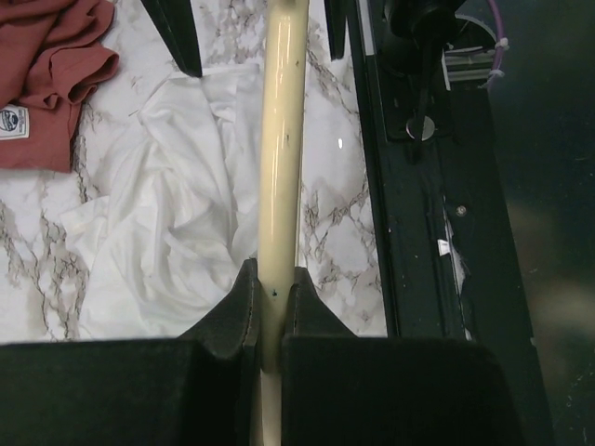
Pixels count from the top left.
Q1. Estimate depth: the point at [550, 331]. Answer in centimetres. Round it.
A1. approximately 34 centimetres

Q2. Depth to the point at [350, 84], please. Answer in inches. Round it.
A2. approximately 16 inches

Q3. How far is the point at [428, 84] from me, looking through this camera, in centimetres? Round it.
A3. approximately 39 centimetres

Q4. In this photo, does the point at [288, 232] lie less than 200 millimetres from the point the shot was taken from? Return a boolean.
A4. true

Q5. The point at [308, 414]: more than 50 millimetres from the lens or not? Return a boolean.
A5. false

